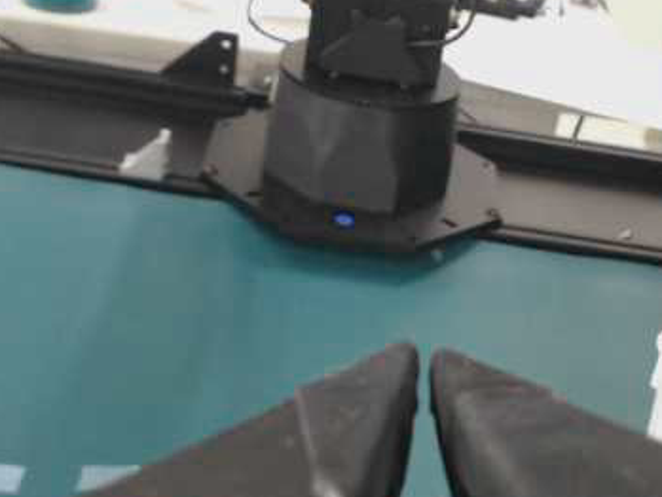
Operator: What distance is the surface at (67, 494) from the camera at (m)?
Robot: 0.560
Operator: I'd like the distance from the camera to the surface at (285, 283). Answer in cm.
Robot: 75.1
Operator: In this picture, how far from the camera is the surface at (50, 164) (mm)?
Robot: 843
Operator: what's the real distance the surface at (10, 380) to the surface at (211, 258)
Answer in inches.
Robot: 6.8
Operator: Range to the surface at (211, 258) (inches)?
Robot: 30.1
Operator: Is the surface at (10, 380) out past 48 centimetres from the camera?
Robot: Yep
